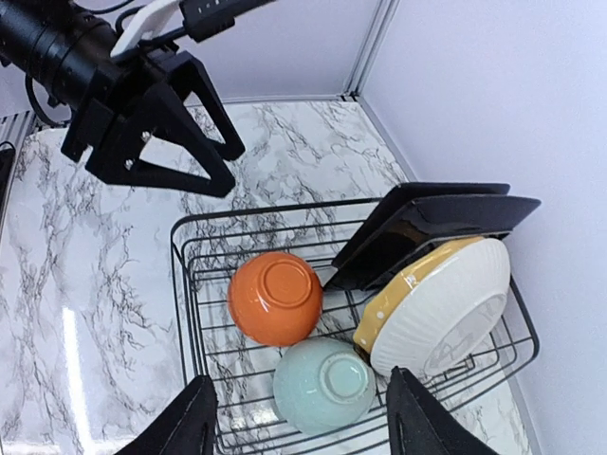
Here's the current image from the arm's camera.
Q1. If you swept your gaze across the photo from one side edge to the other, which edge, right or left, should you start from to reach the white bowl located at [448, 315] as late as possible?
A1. Left

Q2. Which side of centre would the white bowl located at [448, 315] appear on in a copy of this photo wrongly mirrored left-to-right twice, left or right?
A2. Right

